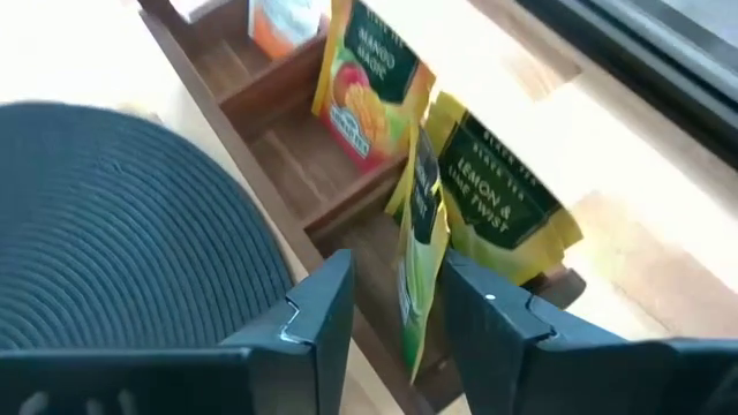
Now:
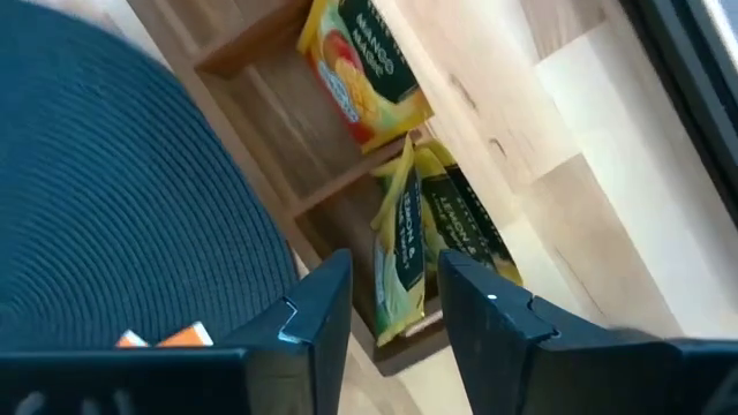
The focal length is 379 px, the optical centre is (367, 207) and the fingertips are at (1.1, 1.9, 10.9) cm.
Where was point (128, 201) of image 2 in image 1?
[134, 264]
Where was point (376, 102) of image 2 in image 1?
[383, 112]
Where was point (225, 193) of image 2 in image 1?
[236, 246]
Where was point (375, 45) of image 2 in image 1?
[376, 48]
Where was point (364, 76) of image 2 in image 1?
[370, 89]
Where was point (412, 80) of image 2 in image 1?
[412, 58]
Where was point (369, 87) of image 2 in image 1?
[375, 98]
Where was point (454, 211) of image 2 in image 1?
[476, 169]
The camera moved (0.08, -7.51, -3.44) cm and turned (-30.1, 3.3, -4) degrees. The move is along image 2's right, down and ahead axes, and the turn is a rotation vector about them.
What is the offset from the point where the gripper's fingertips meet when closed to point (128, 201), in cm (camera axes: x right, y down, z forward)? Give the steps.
Match in image 1: (134, 264)
Lens distortion: small
Without the rotation = (134, 264) rotated by (30.1, -3.3, 4) degrees = (87, 35)
Shift in y = 35 - 201 = -166 px
Pixels from centre = 35 - 207 = -172 px
Depth = (focal length * move down - pixels from centre * move ahead) / shift = (379 * (-7.51) - (-172) * (-3.44)) / (-166) = (-2846.29 - 591.68) / (-166) = -3437.97 / (-166) = 20.7 cm
Right of the camera: about -13.2 cm
Down from the camera: about -0.4 cm
From the fingertips = (right, down, depth) - fingertips = (-13.2, -0.4, 20.7) - (1.1, 1.9, 10.9) = (-14.3, -2.3, 9.8) cm
Between the fingers? no
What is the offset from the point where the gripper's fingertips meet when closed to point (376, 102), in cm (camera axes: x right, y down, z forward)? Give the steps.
Match in image 1: (383, 112)
Lens distortion: small
Without the rotation = (383, 112) rotated by (30.1, -3.3, 4) degrees = (380, -159)
Shift in y = -159 - 102 = -261 px
Pixels from centre = -159 - 207 = -366 px
Depth = (focal length * move down - pixels from centre * move ahead) / shift = (379 * (-7.51) - (-366) * (-3.44)) / (-261) = (-2846.29 - 1259.04) / (-261) = -4105.33 / (-261) = 15.7 cm
Right of the camera = (x - centre x) * depth / focal length = (376 - 367) * 15.7 / 379 = 0.4 cm
Down from the camera = (y - centre y) * depth / focal length = (102 - 207) * 15.7 / 379 = -4.3 cm
From the fingertips = (right, down, depth) - fingertips = (0.4, -4.3, 15.7) - (1.1, 1.9, 10.9) = (-0.7, -6.2, 4.8) cm
Between the fingers? no
